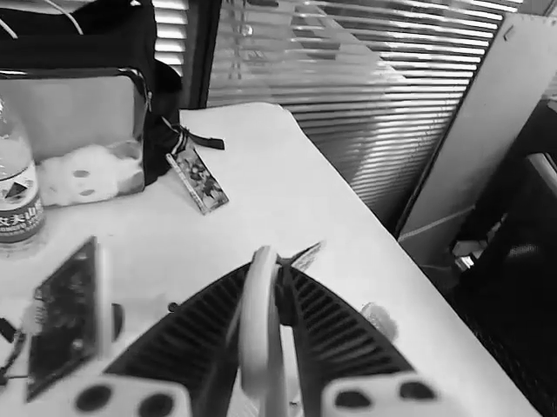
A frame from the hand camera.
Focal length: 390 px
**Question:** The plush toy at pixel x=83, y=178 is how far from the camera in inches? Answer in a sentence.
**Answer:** It's about 18.7 inches away.

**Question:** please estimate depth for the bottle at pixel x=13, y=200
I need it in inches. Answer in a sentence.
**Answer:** It's roughly 14.9 inches from the lens.

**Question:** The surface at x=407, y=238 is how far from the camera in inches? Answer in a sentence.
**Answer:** It's roughly 50.9 inches from the lens.

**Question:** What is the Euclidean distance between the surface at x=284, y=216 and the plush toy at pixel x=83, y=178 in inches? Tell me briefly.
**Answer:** Best guess: 10.6 inches.

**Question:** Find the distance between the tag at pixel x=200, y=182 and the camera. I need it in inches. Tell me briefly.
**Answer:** Estimated at 22.0 inches.

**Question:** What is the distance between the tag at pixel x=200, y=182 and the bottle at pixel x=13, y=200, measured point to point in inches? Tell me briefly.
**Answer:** roughly 9.1 inches

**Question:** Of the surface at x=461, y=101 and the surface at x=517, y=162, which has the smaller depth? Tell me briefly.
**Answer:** Going with the surface at x=461, y=101.

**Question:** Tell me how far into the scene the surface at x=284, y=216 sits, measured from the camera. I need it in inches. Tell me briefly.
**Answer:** Around 23.0 inches.

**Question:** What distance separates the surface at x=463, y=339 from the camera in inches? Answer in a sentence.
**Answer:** The camera is 20.6 inches from the surface at x=463, y=339.

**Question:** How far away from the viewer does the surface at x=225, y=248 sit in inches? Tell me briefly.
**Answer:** Approximately 20.3 inches.

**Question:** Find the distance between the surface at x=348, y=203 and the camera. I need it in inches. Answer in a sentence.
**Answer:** Its depth is about 25.3 inches.

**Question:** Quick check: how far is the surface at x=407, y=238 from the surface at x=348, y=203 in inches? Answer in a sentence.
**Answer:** It's about 28.5 inches.

